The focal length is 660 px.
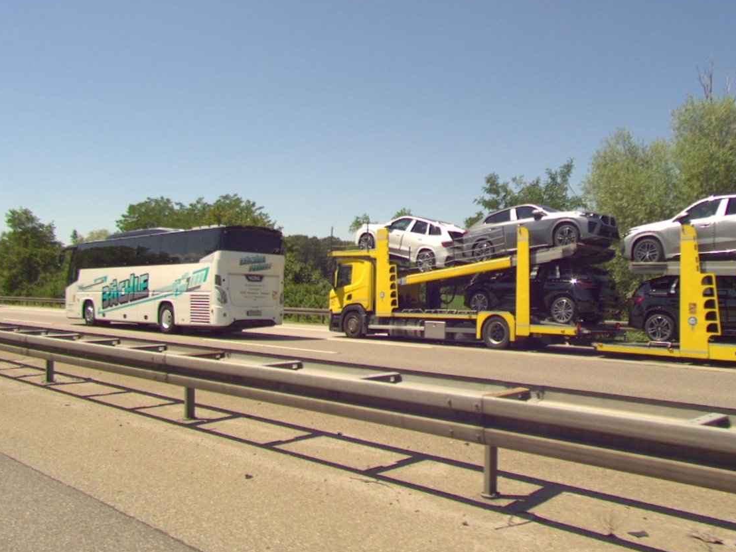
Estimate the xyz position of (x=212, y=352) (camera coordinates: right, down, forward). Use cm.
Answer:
(-371, 178, 1618)

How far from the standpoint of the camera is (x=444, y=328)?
1943 centimetres

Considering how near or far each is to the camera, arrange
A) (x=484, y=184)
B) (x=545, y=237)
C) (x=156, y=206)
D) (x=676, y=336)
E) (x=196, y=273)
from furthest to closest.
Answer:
(x=156, y=206) → (x=484, y=184) → (x=196, y=273) → (x=545, y=237) → (x=676, y=336)

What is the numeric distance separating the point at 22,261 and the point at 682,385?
72.7 m

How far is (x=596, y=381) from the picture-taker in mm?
11061

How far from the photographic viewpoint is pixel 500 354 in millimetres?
16927

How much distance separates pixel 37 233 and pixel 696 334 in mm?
72961

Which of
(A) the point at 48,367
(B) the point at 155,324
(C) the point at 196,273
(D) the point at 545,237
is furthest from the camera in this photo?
(B) the point at 155,324

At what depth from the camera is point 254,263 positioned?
744 inches

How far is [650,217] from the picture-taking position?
15.5 metres

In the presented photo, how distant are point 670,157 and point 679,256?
34.7ft

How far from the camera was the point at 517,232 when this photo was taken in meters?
18.1

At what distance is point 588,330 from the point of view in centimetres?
1618

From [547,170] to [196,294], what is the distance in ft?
53.2

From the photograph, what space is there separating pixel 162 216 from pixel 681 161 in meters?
50.7

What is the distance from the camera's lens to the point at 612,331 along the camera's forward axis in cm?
1571

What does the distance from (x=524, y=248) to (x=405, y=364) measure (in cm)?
594

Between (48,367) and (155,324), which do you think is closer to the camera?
(48,367)

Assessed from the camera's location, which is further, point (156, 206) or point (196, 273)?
point (156, 206)

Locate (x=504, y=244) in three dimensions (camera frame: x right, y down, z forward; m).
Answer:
(3.90, -0.86, 18.69)

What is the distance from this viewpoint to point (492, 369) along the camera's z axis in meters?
12.8

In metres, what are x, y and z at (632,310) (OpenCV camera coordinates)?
(6.43, 0.80, 15.71)
